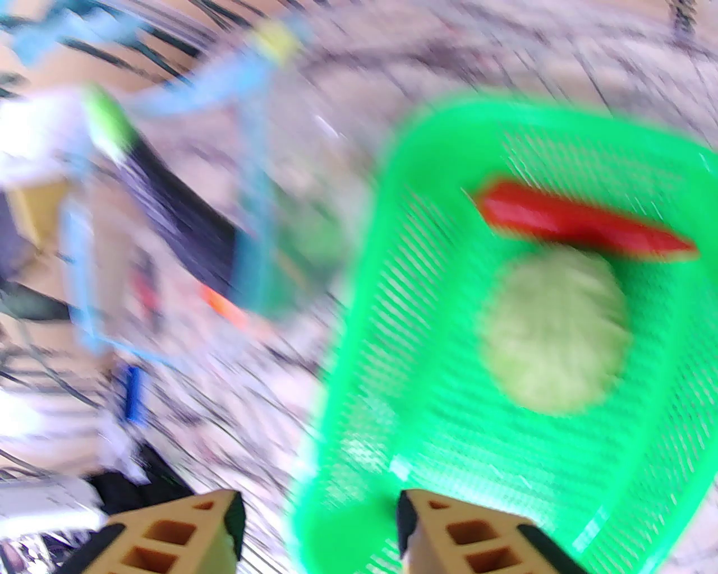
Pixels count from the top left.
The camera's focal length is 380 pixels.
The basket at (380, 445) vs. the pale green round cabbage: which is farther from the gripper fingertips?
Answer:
The basket
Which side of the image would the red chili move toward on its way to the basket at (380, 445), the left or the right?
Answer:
Left
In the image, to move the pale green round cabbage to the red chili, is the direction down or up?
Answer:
Up
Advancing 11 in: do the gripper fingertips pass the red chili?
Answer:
Yes
